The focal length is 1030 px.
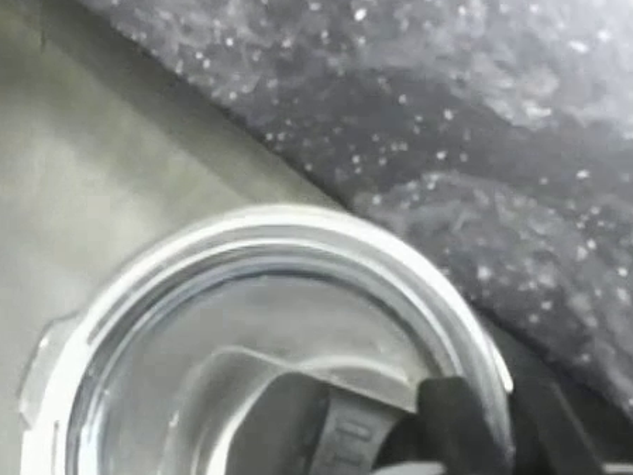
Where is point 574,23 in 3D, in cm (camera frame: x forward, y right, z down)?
(18.2, 4.4, -3.7)

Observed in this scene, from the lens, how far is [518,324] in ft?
0.584

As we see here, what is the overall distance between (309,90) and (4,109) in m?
0.200

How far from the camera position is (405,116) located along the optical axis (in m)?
0.187

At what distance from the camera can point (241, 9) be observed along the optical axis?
19.7 cm

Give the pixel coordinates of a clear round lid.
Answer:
(174, 378)

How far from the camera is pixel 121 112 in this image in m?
0.348

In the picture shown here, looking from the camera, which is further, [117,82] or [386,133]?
[117,82]

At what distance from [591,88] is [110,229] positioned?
208 millimetres

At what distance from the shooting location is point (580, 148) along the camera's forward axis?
0.587 ft

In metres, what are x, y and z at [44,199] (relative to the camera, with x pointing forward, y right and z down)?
(0.357, -0.093, -0.013)

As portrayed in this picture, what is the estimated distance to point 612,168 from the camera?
0.582 feet

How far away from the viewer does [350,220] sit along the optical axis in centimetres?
17.8

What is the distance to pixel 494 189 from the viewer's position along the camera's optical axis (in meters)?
0.181

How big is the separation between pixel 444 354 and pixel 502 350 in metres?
0.012

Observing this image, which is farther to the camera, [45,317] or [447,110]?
[45,317]
